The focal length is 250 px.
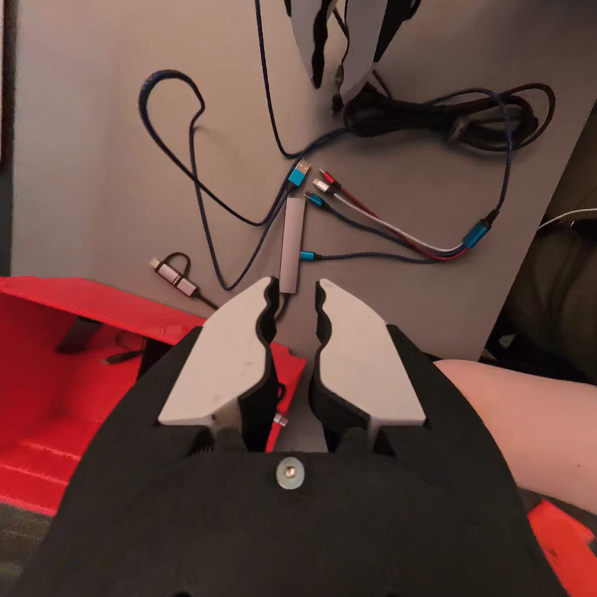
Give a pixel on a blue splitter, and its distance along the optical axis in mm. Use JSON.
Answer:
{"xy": [474, 232], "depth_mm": 254}

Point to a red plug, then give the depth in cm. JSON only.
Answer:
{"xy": [328, 176], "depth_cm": 26.4}

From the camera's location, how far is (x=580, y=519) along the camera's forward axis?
4.023ft

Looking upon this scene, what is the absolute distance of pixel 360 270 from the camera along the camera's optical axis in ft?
0.955

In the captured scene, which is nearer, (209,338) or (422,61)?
(209,338)

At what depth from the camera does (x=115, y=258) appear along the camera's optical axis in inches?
11.59

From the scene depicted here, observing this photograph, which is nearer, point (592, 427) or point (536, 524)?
point (592, 427)

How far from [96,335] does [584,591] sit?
1917mm

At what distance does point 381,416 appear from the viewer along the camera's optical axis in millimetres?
64

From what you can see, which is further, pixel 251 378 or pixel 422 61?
pixel 422 61

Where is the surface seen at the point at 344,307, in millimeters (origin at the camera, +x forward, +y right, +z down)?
(103, 19, 4)

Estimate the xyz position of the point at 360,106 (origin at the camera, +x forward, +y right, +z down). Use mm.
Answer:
(233, 58, -179)

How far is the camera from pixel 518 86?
0.230 metres

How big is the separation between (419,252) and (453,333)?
0.109 meters

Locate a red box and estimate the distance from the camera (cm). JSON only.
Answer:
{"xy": [64, 355], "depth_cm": 30.9}

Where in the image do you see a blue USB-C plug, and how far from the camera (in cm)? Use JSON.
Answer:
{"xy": [315, 200], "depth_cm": 27.0}

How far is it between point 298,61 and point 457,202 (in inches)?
8.70

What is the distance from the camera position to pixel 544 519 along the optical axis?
1.177m

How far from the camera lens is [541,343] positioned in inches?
15.28

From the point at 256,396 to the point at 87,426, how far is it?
1.285 ft

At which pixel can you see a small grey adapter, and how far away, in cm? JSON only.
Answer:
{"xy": [176, 278], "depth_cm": 29.1}

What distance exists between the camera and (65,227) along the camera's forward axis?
289mm

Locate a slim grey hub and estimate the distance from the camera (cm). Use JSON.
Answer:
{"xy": [292, 239], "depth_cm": 27.9}
